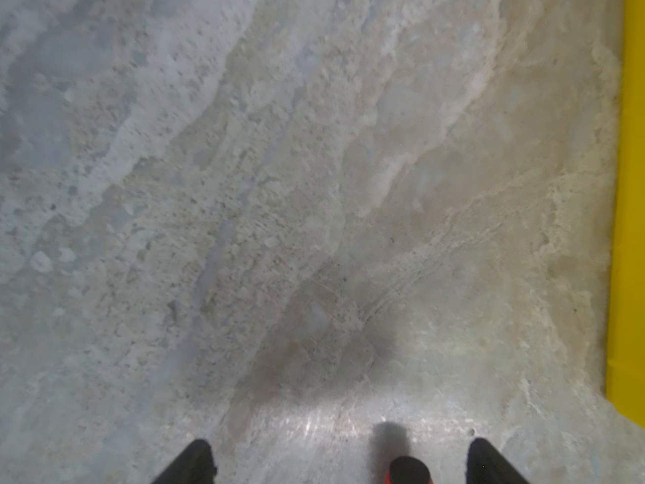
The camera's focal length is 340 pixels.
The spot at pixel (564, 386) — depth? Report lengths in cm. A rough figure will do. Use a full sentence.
The spot at pixel (564, 386) sits 13 centimetres from the camera.
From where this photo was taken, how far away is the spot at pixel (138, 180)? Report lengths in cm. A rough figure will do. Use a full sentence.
The estimated depth of the spot at pixel (138, 180) from the camera is 11 centimetres.
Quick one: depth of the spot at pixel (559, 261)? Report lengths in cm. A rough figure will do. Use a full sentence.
The spot at pixel (559, 261) is at a depth of 13 centimetres.
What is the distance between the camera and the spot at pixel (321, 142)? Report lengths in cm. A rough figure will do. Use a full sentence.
The range from the camera to the spot at pixel (321, 142) is 12 centimetres.
